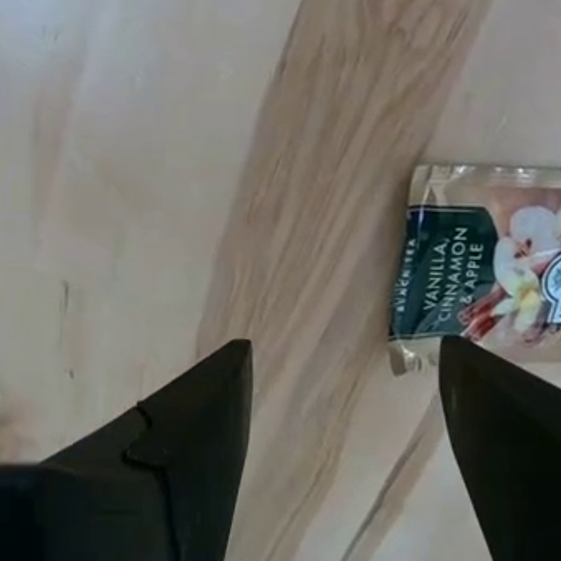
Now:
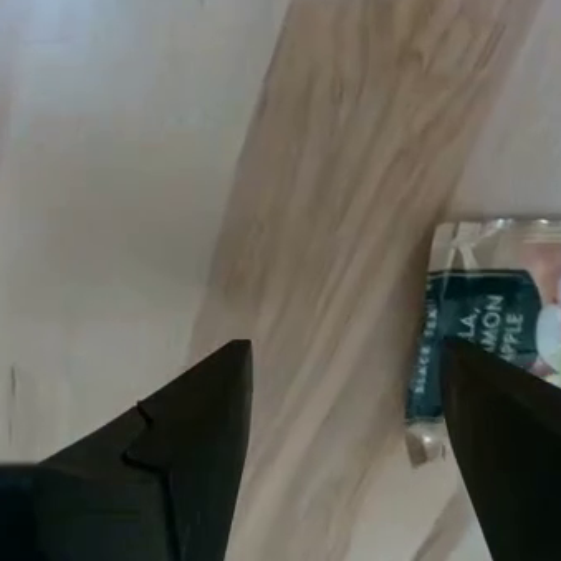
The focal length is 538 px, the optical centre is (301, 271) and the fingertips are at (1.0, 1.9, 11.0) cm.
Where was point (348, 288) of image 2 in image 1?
[344, 217]
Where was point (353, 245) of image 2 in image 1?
[350, 182]
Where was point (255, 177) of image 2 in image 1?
[274, 125]
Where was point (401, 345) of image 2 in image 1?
[386, 267]
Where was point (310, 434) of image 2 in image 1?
[310, 348]
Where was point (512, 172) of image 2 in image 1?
[474, 126]
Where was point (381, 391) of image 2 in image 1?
[369, 308]
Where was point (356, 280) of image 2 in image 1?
[351, 211]
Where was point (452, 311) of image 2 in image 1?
[427, 241]
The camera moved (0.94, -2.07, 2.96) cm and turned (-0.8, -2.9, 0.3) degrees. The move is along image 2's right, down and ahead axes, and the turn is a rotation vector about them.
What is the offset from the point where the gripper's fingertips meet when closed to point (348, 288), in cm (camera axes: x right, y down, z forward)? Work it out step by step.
Match in image 1: (344, 217)
Lens distortion: small
Without the rotation = (344, 217) rotated by (0.8, 2.9, -0.3) degrees = (371, 209)
Shift in y = 209 - 288 = -79 px
Pixels from centre = 209 - 271 = -62 px
Depth = (focal length × move down - pixels from centre × move ahead) / shift = (538 × (-2.07) - (-62) × 2.96) / (-79) = (-1113.66 - (-183.52)) / (-79) = -930.14 / (-79) = 11.8 cm
Right of the camera = (x - centre x) × depth / focal length = (348 - 301) × 11.8 / 538 = 1.0 cm
Down from the camera = (y - centre y) × depth / focal length = (288 - 271) × 11.8 / 538 = 0.4 cm
Offset = (right, down, depth) - fingertips = (1.0, 0.4, 11.8) - (1.0, 1.9, 11.0) = (0.0, -1.5, 0.8) cm
Would the fingertips close on that exact spot? maybe
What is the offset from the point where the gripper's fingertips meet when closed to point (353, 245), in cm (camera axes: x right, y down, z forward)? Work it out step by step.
Match in image 1: (350, 182)
Lens distortion: small
Without the rotation = (350, 182) rotated by (0.8, 2.9, -0.3) degrees = (377, 173)
Shift in y = 173 - 245 = -72 px
Pixels from centre = 173 - 271 = -98 px
Depth = (focal length × move down - pixels from centre × move ahead) / shift = (538 × (-2.07) - (-98) × 2.96) / (-72) = (-1113.66 - (-290.08)) / (-72) = -823.58 / (-72) = 11.4 cm
Right of the camera = (x - centre x) × depth / focal length = (353 - 301) × 11.4 / 538 = 1.1 cm
Down from the camera = (y - centre y) × depth / focal length = (245 - 271) × 11.4 / 538 = -0.6 cm
Offset = (right, down, depth) - fingertips = (1.1, -0.6, 11.4) - (1.0, 1.9, 11.0) = (0.1, -2.5, 0.4) cm
Would the fingertips close on that exact spot? no
